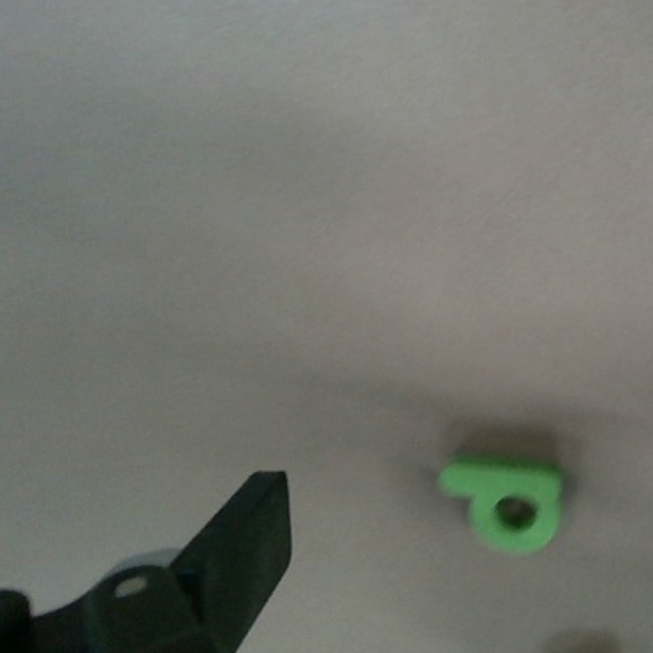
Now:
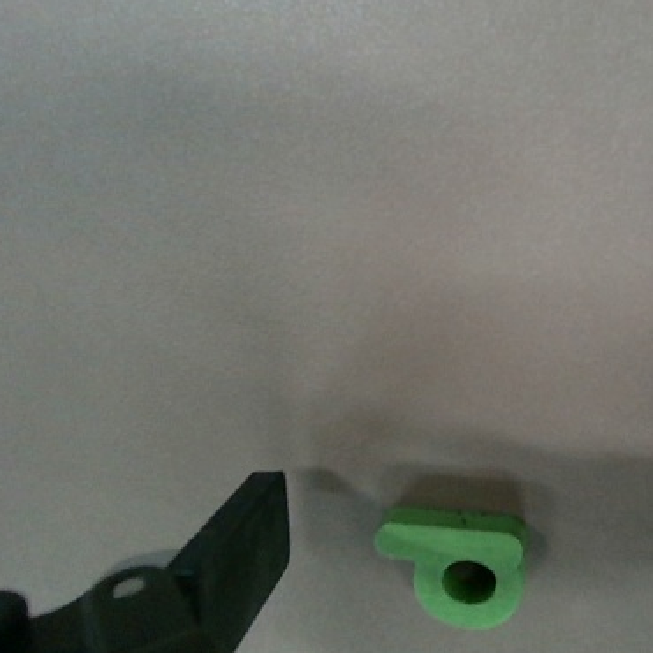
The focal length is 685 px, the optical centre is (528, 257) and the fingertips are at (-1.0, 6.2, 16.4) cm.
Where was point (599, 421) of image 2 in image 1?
[616, 387]
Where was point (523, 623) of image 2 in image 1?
[557, 550]
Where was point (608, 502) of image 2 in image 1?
[629, 449]
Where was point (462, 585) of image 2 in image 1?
[509, 517]
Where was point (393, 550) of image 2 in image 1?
[452, 489]
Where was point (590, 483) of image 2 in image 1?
[614, 433]
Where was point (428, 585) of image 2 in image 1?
[481, 518]
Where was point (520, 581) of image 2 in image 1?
[556, 513]
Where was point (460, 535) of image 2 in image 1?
[508, 475]
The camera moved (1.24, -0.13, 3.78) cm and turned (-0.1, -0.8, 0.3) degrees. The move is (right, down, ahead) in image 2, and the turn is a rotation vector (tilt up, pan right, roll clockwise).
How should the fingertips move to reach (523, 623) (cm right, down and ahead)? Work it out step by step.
In image 1: (557, 550)
Lens distortion: small
Without the rotation = (557, 550) rotated by (0.1, 0.8, -0.3) degrees = (568, 549)
Parallax in y = 549 - 623 = -74 px
Pixels from centre = 549 - 257 = 292 px
Depth = (focal length * move down - pixels from centre * move ahead) / parallax = (685 * (-0.13) - 292 * 3.78) / (-74) = (-89.05 - 1103.76) / (-74) = -1192.81 / (-74) = 16.1 cm
Right of the camera = (x - centre x) * depth / focal length = (523 - 528) * 16.1 / 685 = -0.1 cm
Down from the camera = (y - centre y) * depth / focal length = (623 - 257) * 16.1 / 685 = 8.6 cm
From the fingertips = (right, down, depth) - fingertips = (-0.1, 8.6, 16.1) - (-1.0, 6.2, 16.4) = (0.9, 2.4, -0.3) cm
If I closed now, would that point be between the fingertips? no
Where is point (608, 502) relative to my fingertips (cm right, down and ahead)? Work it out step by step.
In image 1: (629, 449)
Lens distortion: small
Without the rotation = (629, 449) rotated by (0.1, 0.8, -0.3) degrees = (640, 448)
Parallax in y = 448 - 502 = -54 px
Pixels from centre = 448 - 257 = 191 px
Depth = (focal length * move down - pixels from centre * move ahead) / parallax = (685 * (-0.13) - 191 * 3.78) / (-54) = (-89.05 - 721.98) / (-54) = -811.03 / (-54) = 15.0 cm
Right of the camera = (x - centre x) * depth / focal length = (608 - 528) * 15.0 / 685 = 1.8 cm
Down from the camera = (y - centre y) * depth / focal length = (502 - 257) * 15.0 / 685 = 5.4 cm
From the fingertips = (right, down, depth) - fingertips = (1.8, 5.4, 15.0) - (-1.0, 6.2, 16.4) = (2.8, -0.8, -1.4) cm
If I closed now, would that point be between the fingertips? maybe
